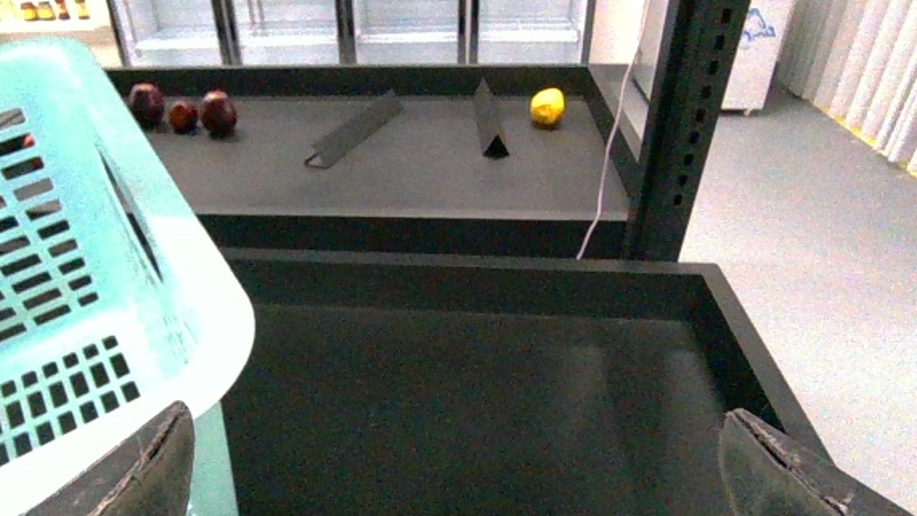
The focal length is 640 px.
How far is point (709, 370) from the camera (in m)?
0.709
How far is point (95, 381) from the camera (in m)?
0.420
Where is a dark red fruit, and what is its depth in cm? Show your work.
Pixel: (219, 116)
Edge pixels: (219, 90), (219, 137)
Size in the image = 137 - 90 = 47 px
Physical size: about 9.7 cm
Depth = focal length * physical size / size in the image = 640 * 9.7 / 47 = 132.1 cm
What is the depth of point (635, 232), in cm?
80.3
